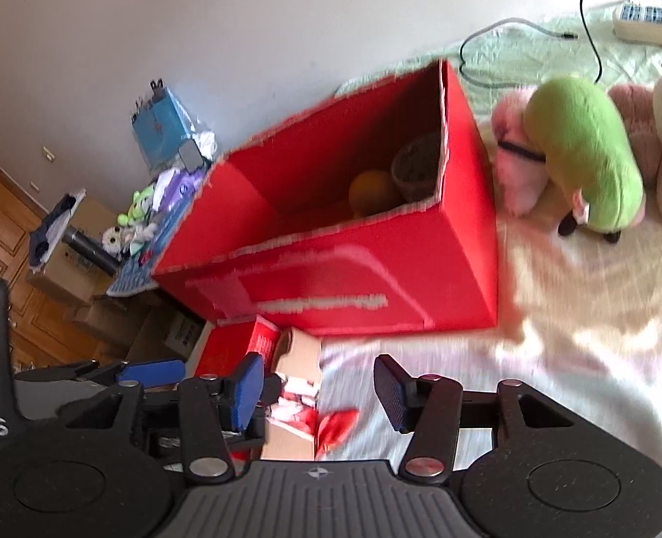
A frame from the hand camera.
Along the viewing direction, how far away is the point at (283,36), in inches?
27.5 inches or so.
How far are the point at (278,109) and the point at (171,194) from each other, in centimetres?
roughly 35.3 centimetres
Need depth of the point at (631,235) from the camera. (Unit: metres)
Looks like 0.221 metres.
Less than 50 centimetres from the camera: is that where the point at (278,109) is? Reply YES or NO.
NO
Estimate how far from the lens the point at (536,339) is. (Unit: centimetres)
22.7 centimetres or so.
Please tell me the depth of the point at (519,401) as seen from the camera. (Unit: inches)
3.1 inches.
